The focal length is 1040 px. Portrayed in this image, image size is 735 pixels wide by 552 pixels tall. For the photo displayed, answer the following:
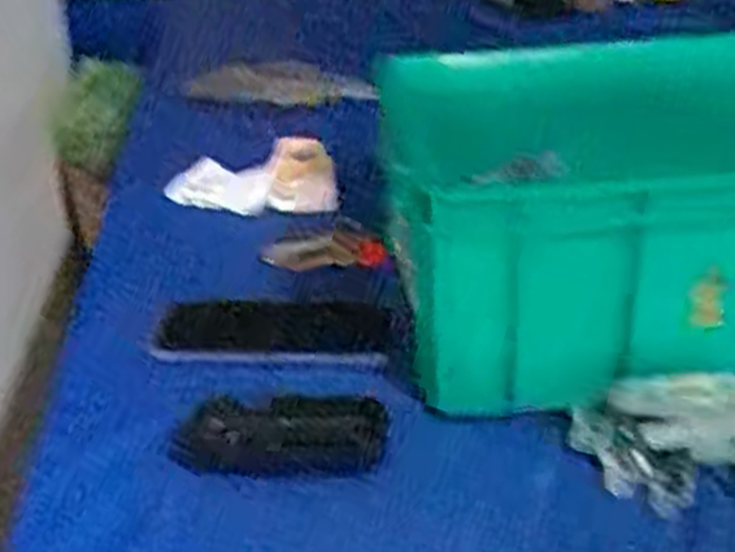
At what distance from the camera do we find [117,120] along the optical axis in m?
1.651

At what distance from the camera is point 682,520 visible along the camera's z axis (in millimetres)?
551

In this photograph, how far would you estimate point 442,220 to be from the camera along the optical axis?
1.925 ft

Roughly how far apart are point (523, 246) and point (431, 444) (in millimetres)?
129

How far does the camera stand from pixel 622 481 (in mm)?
567

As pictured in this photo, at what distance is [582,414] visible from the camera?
0.589 meters

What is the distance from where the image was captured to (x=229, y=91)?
1.092 m

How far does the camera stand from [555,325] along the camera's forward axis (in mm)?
616

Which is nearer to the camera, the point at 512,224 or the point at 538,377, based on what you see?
the point at 512,224

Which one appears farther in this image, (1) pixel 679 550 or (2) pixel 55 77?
(2) pixel 55 77

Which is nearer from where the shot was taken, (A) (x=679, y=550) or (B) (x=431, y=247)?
(A) (x=679, y=550)

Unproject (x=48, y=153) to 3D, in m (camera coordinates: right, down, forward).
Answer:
(-0.497, -0.190, 1.593)

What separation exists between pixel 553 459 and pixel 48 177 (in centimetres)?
117.5

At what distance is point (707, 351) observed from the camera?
2.037ft

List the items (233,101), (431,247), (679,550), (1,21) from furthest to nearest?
(1,21) > (233,101) > (431,247) > (679,550)

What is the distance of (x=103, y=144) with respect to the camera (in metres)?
1.633

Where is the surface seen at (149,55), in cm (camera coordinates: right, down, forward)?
(-38.4, -39.0, 180.9)

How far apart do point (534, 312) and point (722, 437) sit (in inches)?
4.91

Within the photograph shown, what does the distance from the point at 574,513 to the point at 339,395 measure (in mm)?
154

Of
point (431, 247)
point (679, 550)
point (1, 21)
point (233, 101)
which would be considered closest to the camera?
point (679, 550)

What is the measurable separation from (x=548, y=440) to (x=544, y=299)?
8.0 centimetres

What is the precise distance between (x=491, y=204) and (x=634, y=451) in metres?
0.152

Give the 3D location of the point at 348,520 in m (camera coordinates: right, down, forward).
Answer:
(-0.011, 0.138, 0.592)
